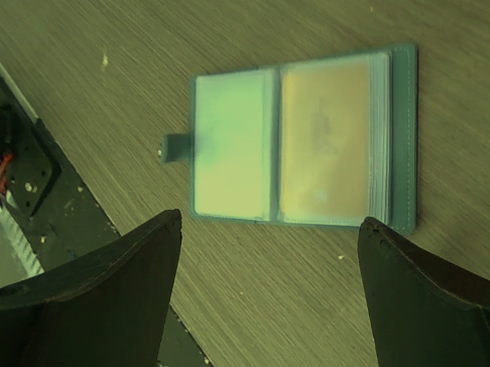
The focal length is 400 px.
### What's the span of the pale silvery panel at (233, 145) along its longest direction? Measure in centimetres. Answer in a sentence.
The estimated length of the pale silvery panel at (233, 145) is 9.6 cm.

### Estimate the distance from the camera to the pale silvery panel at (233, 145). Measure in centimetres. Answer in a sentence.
From the lens, the pale silvery panel at (233, 145) is about 25.8 cm away.

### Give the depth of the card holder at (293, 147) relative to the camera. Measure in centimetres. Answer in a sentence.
The range from the camera to the card holder at (293, 147) is 24.0 cm.

